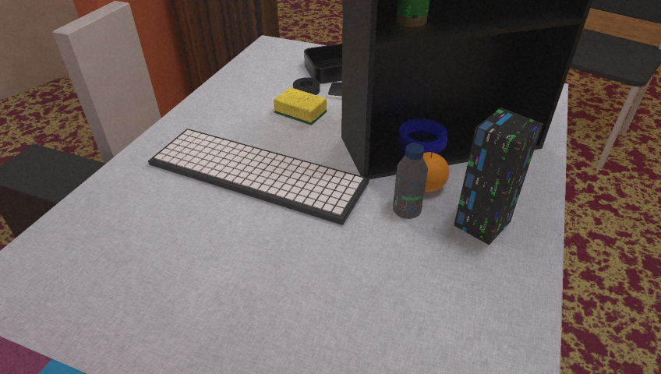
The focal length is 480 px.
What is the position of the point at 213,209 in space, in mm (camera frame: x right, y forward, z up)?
(-217, 885, -42)

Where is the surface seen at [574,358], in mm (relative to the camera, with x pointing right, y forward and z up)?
(783, 1536, -551)

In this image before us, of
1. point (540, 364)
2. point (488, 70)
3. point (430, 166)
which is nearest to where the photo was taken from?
point (540, 364)

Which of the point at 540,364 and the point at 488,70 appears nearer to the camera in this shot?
the point at 540,364

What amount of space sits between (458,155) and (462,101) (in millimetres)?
162

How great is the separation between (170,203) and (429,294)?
499 mm

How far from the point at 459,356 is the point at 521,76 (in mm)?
644

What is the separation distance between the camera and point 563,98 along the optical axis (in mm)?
1180

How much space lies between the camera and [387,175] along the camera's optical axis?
95.5 centimetres

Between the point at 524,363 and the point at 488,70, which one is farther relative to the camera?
the point at 488,70

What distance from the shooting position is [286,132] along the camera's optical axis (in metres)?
1.08

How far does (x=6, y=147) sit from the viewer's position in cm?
244.5

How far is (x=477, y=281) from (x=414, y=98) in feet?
1.48

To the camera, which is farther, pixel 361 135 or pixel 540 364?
pixel 361 135

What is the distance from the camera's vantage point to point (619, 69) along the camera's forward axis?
2.06m

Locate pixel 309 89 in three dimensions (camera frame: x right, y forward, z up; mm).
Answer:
(-51, 1184, 240)

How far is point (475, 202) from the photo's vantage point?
31.01 inches

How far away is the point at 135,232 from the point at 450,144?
0.65 metres

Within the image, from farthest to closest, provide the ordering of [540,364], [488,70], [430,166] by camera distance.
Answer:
[488,70] > [430,166] > [540,364]

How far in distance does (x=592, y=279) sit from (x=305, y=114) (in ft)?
4.39

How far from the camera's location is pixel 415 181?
0.81m

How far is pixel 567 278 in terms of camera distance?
5.843 ft

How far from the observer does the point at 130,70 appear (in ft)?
6.07
